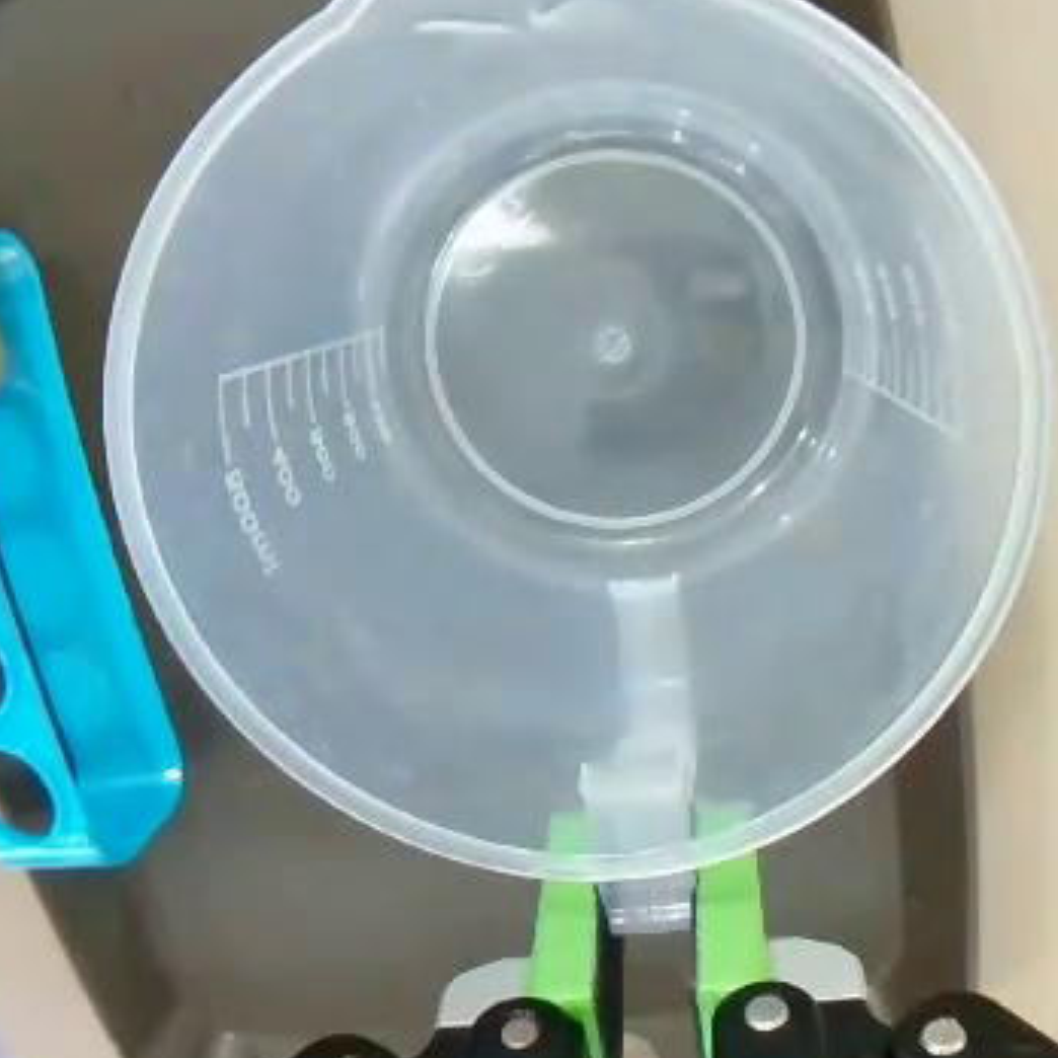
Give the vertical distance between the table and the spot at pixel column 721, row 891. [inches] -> The spot at pixel column 721, row 891 is 6.7 in above the table.
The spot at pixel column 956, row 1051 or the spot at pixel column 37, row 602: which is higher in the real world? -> The one that's higher is the spot at pixel column 956, row 1051.
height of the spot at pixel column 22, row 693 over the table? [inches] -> The spot at pixel column 22, row 693 is 2.5 in above the table.
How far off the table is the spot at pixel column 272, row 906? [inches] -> Relative to the table, the height of the spot at pixel column 272, row 906 is 0.0 in.
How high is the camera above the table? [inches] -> The camera is 11.0 in above the table.
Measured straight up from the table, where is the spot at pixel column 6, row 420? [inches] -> The spot at pixel column 6, row 420 is 1.4 in above the table.
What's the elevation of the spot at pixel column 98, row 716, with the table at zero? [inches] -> The spot at pixel column 98, row 716 is 1.5 in above the table.
